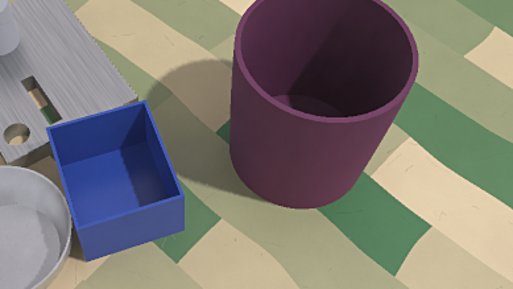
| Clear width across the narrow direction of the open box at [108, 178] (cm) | 5.8 |
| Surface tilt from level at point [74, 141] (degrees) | 90 |
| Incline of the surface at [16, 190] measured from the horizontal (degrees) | 64 |
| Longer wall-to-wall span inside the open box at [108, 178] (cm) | 6.7 |
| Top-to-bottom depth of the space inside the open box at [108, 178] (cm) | 4.3 |
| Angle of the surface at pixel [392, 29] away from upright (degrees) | 1 |
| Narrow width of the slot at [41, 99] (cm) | 0.9 |
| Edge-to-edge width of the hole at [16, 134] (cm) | 1.7 |
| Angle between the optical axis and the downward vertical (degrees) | 33 |
